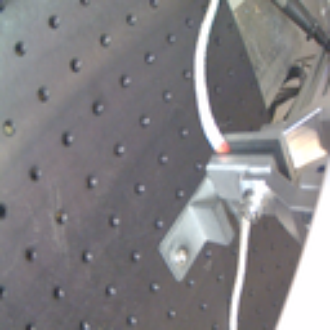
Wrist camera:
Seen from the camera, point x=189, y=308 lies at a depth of 21.1 cm.
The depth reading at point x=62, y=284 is 15.1 cm.
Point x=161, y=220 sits 19.5 cm from the camera.
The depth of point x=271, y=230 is 28.4 cm.
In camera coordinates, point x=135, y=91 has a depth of 18.4 cm.
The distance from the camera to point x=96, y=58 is 16.7 cm.
